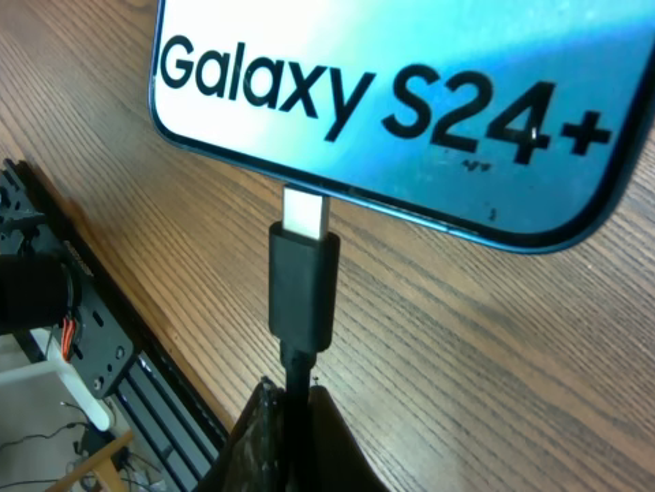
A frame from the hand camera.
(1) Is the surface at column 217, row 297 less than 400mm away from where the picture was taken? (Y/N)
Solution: Y.
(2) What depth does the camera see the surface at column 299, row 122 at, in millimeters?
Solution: Around 65mm.
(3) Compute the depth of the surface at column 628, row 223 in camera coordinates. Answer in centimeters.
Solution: Around 22.5cm.
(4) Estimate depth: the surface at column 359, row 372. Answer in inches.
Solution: Around 11.2in.
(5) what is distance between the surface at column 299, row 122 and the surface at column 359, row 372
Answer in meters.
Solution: Around 0.243m.
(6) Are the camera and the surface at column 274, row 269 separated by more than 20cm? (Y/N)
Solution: N.
